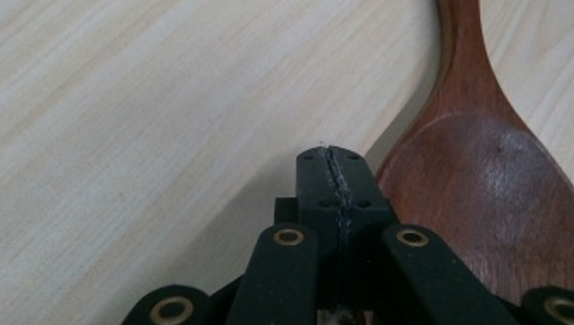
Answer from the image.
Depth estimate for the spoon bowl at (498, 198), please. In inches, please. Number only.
4.1

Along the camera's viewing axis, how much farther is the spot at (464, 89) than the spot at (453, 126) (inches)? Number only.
0.8

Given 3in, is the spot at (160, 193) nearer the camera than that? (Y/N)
N.

